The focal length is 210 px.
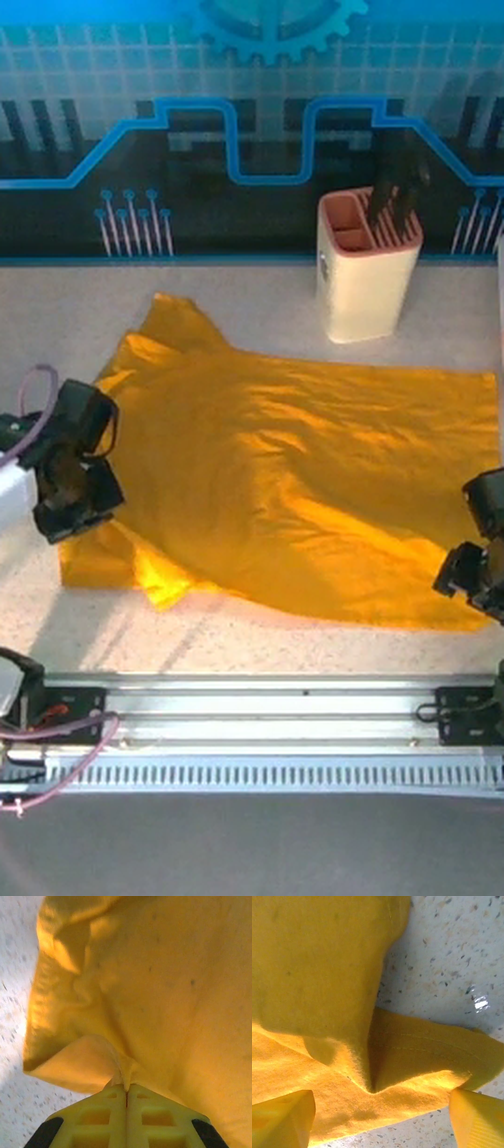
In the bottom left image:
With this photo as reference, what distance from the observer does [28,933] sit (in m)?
0.15

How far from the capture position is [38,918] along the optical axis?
0.14 m

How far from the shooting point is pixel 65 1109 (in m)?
0.07

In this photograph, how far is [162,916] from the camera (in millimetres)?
155

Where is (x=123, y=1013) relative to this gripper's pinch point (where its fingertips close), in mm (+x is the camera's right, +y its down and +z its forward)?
(-2, -42, 83)

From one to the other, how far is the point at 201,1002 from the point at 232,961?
0.140 ft

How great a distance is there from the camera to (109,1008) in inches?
6.85

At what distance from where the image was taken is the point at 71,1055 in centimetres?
17.2

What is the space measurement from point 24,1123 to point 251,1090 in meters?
0.24

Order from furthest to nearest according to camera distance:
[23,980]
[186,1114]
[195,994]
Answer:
[195,994], [23,980], [186,1114]

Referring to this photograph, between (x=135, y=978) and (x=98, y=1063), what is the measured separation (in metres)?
0.08

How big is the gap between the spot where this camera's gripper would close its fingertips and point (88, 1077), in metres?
0.09

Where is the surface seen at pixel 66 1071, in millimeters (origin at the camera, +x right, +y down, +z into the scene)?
(-52, 43, 176)

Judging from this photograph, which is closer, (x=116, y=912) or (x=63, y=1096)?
(x=116, y=912)

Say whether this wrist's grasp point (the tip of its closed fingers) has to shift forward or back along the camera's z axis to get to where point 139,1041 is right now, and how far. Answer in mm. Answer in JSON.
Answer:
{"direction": "forward", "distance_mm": 91}

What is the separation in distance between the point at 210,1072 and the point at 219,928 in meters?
0.13

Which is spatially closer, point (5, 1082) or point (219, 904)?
point (219, 904)

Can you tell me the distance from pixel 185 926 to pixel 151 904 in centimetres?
3.2

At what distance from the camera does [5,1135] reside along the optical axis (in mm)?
199

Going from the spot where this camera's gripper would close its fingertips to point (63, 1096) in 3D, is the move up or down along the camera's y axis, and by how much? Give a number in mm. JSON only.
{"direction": "down", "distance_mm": 37}

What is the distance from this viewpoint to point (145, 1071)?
192mm

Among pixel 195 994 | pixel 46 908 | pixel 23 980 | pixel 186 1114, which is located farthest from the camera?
pixel 195 994

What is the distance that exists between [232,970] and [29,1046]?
0.19 m

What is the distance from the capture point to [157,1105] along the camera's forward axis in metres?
0.07

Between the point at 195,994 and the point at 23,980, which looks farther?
the point at 195,994

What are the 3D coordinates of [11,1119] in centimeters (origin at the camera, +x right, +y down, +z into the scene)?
(-11.1, 9.5, 19.5)

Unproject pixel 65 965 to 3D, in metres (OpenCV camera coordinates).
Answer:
(-0.047, -0.043, 0.155)
